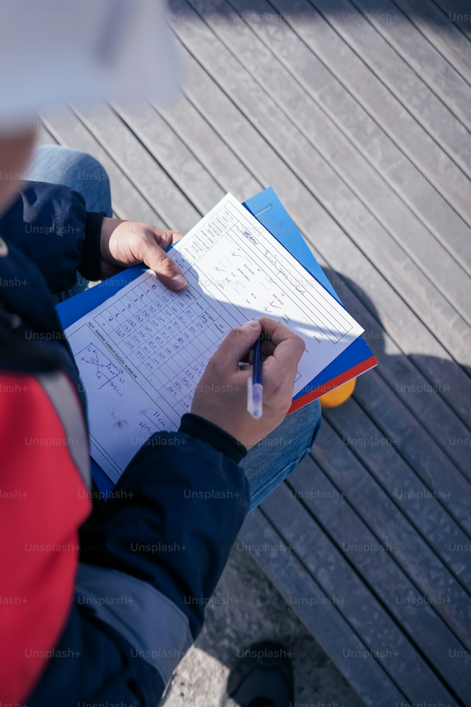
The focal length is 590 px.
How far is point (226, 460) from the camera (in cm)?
60.1
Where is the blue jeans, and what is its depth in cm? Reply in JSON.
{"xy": [293, 425], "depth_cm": 76.2}
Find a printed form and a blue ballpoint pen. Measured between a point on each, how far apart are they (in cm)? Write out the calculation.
Printed form: at (190, 329), depth: about 69.5 cm
Blue ballpoint pen: at (255, 382), depth: about 59.0 cm
Difference across the image: about 9.3 cm
Depth difference = 69.5 - 59.0 = 10.5 cm
Distance = sqrt(difference across the image^2 + depth difference^2) = sqrt(9.3^2 + 10.5^2) = 14.0 cm
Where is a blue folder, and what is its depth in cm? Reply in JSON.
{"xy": [291, 243], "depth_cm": 72.1}
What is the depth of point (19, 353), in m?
0.431
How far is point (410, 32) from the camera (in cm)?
111.7
